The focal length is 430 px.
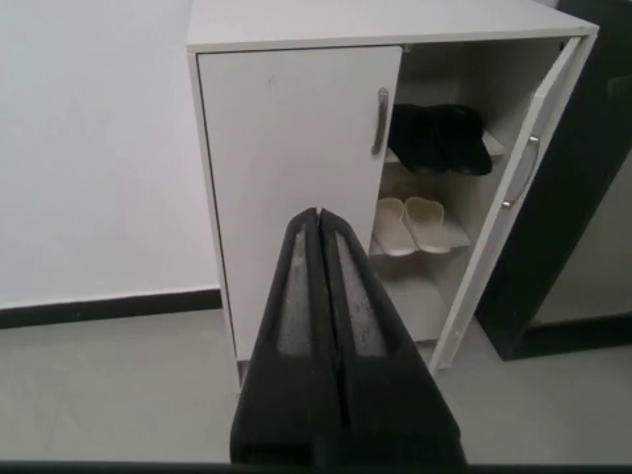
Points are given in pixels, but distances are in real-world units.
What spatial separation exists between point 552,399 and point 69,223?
1145 mm

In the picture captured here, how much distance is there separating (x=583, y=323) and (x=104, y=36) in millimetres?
1151

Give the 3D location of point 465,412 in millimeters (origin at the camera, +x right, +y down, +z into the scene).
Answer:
(326, 387, 972)

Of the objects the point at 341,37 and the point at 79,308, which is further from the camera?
the point at 79,308

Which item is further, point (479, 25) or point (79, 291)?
point (79, 291)

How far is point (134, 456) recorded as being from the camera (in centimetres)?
80.8

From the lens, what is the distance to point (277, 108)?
526 millimetres

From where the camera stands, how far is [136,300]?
41.62 inches

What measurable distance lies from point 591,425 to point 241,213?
91.1cm

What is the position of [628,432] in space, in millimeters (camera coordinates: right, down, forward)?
(673, 424, 979)

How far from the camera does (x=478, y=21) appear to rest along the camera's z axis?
0.547m

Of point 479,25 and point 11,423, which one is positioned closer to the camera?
point 479,25

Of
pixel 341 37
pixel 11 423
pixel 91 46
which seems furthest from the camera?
pixel 11 423

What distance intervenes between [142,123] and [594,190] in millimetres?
799

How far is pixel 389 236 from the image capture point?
33.48 inches

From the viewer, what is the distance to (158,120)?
2.589 ft

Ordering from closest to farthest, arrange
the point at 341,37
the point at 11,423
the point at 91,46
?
the point at 341,37 < the point at 91,46 < the point at 11,423

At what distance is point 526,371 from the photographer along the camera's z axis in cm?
106.3

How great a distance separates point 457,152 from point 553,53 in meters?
0.176

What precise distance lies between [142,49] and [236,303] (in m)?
0.458

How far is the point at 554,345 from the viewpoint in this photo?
107.9 cm

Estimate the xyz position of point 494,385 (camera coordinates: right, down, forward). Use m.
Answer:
(0.411, 0.344, 1.031)

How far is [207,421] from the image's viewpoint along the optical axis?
91.2 centimetres
